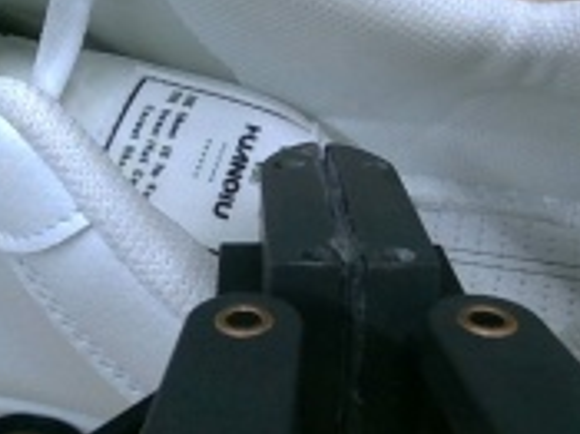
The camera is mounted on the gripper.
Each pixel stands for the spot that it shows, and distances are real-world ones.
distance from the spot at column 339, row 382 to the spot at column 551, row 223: 7.7 cm
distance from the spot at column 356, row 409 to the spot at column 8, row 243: 6.7 cm
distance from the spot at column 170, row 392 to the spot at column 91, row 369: 7.1 cm
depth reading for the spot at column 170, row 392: 6.3 cm
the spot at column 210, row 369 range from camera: 6.6 cm
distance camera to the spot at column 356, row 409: 8.3 cm
